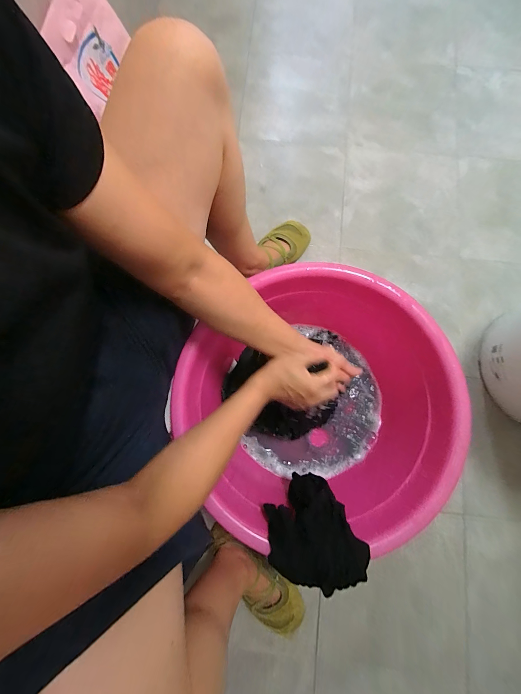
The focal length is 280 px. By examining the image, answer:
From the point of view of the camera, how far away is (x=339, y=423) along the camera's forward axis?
24.78 inches

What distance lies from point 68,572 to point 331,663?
0.657 meters

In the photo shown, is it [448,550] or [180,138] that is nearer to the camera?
[180,138]

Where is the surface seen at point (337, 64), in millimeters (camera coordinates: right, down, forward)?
(225, -825, 807)

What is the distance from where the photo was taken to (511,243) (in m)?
0.701

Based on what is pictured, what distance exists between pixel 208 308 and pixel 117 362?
128mm

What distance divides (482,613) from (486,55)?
142.6 centimetres

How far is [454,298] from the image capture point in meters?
0.676

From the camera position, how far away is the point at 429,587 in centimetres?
57.1

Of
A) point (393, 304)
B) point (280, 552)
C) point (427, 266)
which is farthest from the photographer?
point (427, 266)

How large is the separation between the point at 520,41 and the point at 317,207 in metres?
0.824

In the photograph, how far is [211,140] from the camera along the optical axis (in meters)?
0.320

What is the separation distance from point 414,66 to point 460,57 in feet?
0.434

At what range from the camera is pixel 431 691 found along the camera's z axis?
54.1 cm

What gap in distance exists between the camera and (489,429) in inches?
24.77

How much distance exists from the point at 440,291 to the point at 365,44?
0.774 meters

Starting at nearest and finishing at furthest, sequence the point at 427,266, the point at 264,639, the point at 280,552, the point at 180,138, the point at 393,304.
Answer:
the point at 180,138 < the point at 280,552 < the point at 393,304 < the point at 264,639 < the point at 427,266

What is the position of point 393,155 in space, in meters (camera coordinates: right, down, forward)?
(0.359, -0.518, 0.749)

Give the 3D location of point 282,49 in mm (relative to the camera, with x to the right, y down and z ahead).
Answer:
(65, -870, 808)

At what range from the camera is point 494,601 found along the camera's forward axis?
0.566 metres

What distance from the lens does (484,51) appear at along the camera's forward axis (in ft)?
2.636

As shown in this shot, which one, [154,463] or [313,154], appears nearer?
[154,463]

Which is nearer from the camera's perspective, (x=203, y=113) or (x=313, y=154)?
(x=203, y=113)
